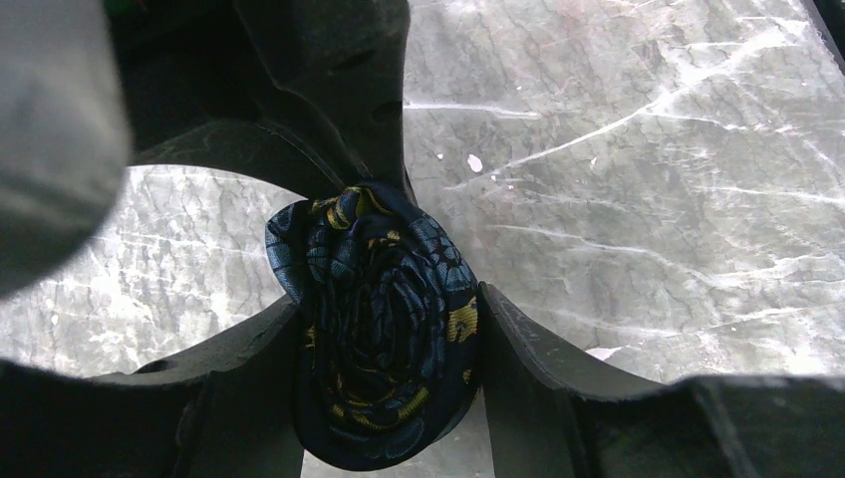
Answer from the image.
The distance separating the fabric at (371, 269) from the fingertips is 0.026 m.
